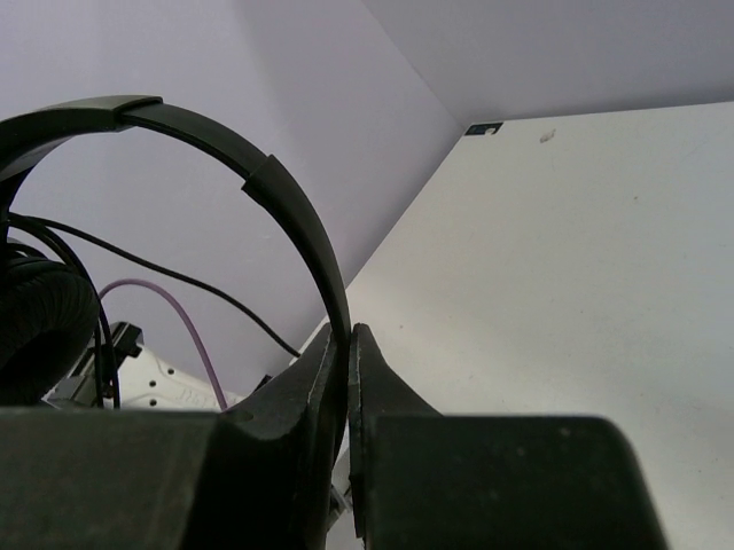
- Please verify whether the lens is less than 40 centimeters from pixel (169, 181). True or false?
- False.
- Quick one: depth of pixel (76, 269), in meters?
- 0.167 meters, roughly.
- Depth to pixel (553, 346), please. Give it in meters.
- About 0.562 meters from the camera.
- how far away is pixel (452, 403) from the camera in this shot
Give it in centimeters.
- Approximately 61.9 centimeters.
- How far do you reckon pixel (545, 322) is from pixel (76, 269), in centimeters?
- About 55.0 centimeters, straight-line.
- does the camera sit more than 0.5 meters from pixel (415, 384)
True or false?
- True.
